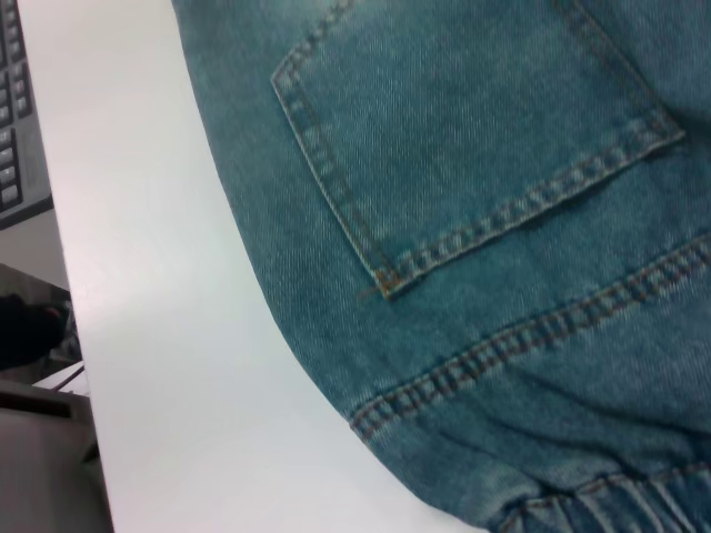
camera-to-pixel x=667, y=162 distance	23.0 cm
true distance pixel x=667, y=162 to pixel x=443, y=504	13.6 cm
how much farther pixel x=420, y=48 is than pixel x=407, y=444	4.9 cm
